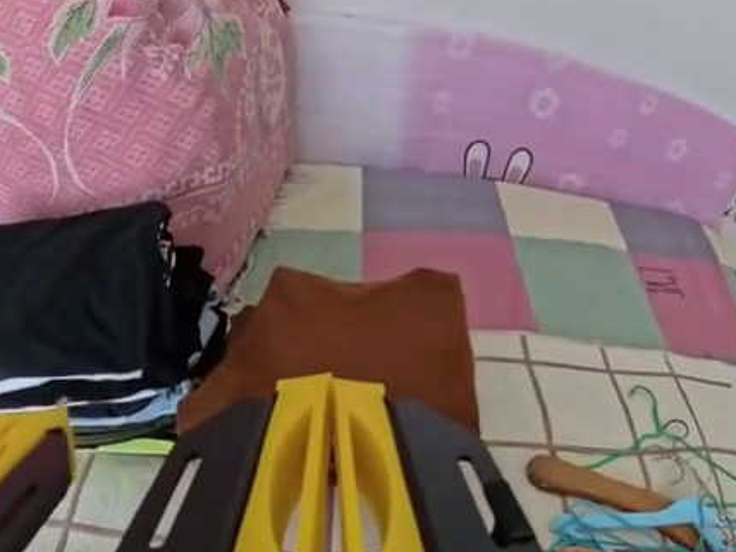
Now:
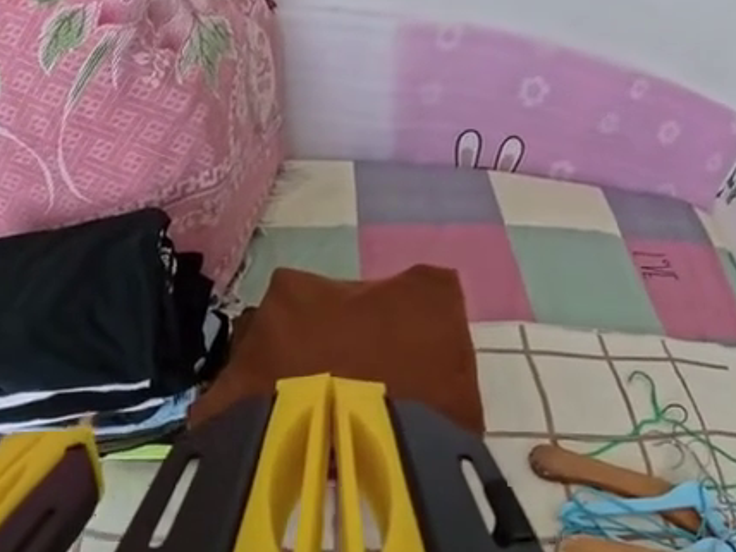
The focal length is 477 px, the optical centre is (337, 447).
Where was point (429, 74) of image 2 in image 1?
[439, 83]
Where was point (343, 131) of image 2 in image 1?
[352, 137]
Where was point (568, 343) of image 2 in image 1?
[570, 354]
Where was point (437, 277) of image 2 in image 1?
[439, 281]
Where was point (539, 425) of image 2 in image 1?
[537, 435]
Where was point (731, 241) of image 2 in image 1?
out of view
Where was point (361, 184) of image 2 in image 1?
[368, 190]
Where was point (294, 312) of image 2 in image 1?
[293, 310]
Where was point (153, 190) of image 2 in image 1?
[157, 184]
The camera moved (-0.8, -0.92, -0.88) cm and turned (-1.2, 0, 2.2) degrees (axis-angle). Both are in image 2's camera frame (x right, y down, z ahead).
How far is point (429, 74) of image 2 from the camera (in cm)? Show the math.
Match in image 1: (439, 83)
Lens distortion: too large to triangulate
Estimated depth ≈ 82.7 cm
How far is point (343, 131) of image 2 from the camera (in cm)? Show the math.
Match in image 1: (352, 137)
Lens distortion: too large to triangulate
Estimated depth ≈ 95.0 cm
